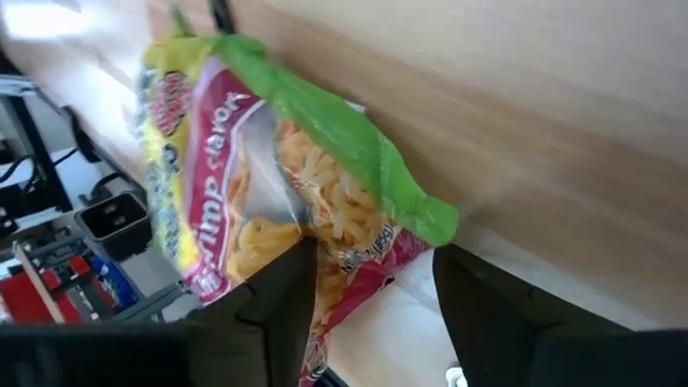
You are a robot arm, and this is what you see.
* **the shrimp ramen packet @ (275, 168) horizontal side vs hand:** left
